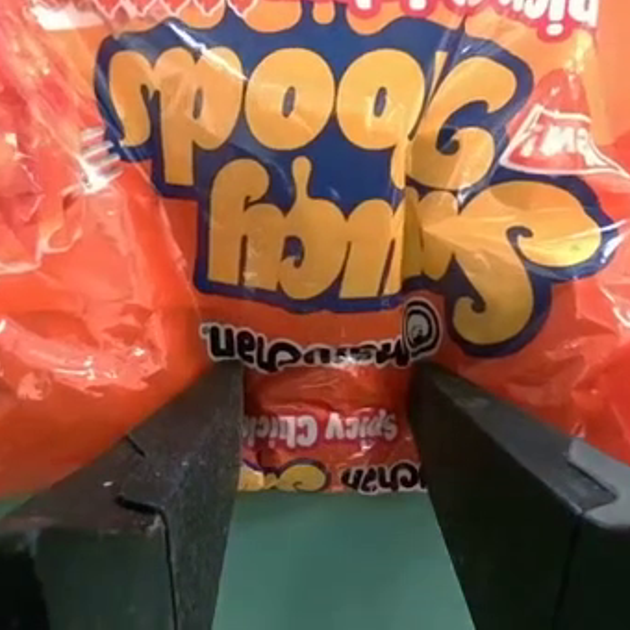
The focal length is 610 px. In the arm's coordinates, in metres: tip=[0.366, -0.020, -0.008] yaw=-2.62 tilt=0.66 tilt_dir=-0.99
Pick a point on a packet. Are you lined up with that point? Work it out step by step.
Packet: pixel (310, 169)
Where the gripper would land if lowered straight down: (345, 403)
Offset right in the image ≈ -0.006 m
Offset up in the image ≈ 0.031 m
Image right, in the arm's axes = (cos(yaw), sin(yaw)) = (cos(-2.62), sin(-2.62)) = (-0.867, -0.498)
Image up, in the arm's axes = (-sin(yaw), cos(yaw)) = (0.498, -0.867)
Move = offset right * image right + offset up * image up = -0.006 * (-0.867, -0.498) + 0.031 * (0.498, -0.867) = (0.021, -0.024) m
Target = tip + move = (0.366, -0.020) + (0.021, -0.024) = (0.387, -0.044) m
Length of the move = sqrt(0.021^2 + (-0.024)^2) = 0.032 m
Lined up (within 0.02 m)? 0.032 >= 0.02, so no
